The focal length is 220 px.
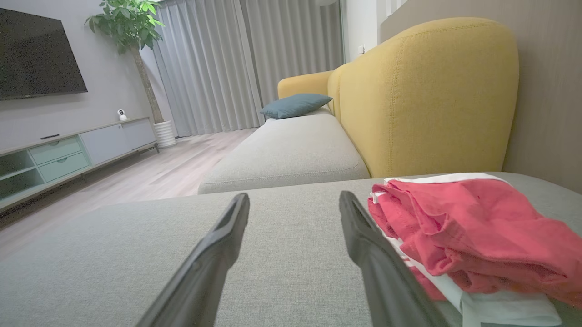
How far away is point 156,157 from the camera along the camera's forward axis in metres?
2.804

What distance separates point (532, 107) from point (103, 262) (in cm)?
87.5

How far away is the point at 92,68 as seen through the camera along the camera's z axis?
2.523m

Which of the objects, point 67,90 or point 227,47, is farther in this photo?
point 227,47

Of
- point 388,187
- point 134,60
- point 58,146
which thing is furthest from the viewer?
point 134,60

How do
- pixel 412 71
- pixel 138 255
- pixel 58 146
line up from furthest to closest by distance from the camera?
1. pixel 58 146
2. pixel 412 71
3. pixel 138 255

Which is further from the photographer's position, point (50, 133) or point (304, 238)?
point (50, 133)

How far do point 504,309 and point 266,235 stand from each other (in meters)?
0.261

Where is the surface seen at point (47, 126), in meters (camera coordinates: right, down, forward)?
(-2.339, -0.529, 2.042)

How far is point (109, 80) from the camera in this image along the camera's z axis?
2743 millimetres

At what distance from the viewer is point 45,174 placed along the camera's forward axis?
1739 mm

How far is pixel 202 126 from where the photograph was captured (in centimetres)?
402.1

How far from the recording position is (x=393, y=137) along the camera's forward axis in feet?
1.838

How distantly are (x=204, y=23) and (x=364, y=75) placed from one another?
3734 mm

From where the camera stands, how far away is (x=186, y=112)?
3.948 meters

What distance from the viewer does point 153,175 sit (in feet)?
6.856

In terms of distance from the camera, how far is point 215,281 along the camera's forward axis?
70 mm

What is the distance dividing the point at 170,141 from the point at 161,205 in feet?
10.855

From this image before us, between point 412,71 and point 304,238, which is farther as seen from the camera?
point 412,71

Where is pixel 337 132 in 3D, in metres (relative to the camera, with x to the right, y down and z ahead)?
(0.210, -0.223, 1.018)

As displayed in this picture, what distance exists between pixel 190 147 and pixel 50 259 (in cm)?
291.6

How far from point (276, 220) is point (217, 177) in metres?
0.439

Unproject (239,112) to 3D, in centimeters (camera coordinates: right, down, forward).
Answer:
(-88.7, -119.8, 385.7)
